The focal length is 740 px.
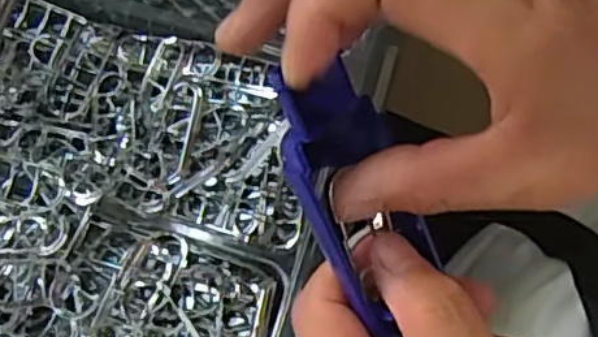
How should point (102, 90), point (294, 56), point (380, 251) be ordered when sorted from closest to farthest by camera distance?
point (294, 56) < point (380, 251) < point (102, 90)

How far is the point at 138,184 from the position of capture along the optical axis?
347 millimetres

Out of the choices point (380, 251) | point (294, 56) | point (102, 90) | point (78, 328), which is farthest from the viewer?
point (102, 90)

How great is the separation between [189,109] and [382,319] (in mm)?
167

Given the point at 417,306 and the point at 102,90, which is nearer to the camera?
the point at 417,306

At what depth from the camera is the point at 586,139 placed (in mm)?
216

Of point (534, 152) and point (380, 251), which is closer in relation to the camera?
point (534, 152)

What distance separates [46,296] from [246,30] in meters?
0.16

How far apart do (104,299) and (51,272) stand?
28 millimetres

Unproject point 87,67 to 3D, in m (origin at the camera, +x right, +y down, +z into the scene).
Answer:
(-0.109, -0.052, 0.375)

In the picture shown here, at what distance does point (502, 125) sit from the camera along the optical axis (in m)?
0.22

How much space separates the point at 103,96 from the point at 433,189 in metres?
0.20

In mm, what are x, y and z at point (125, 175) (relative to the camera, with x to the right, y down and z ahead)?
(-82, 3, 346)

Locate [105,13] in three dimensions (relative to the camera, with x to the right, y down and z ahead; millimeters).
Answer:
(-103, -83, 390)

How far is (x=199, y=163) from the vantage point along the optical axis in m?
0.36

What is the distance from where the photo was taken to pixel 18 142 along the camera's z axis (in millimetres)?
348

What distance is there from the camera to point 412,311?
23.2 centimetres

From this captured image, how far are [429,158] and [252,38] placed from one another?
0.07 m

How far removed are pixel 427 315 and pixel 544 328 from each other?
151 mm

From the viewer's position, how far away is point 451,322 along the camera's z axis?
8.98 inches

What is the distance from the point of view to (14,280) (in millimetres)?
323

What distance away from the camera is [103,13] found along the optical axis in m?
0.39

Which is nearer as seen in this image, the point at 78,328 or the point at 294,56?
the point at 294,56
